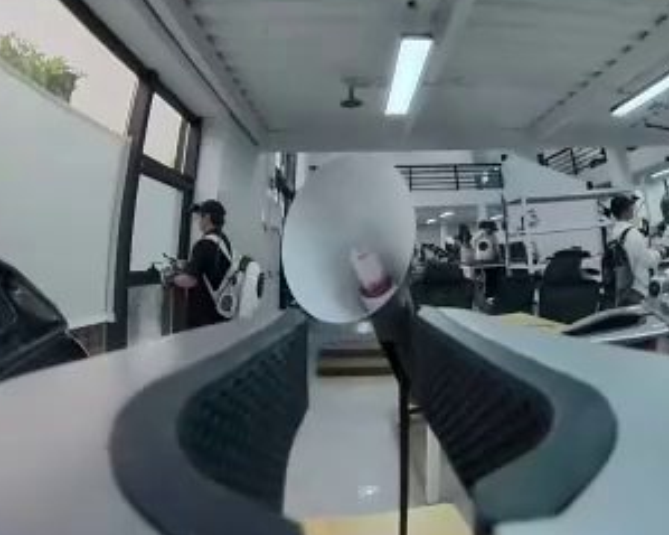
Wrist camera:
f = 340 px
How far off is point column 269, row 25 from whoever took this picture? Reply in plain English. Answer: Point column 269, row 25 sits about 1.94 m away.
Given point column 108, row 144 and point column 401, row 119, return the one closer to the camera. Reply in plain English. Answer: Point column 108, row 144 is the nearer one.
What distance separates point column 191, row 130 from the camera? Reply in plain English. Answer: Approximately 2.90 m.
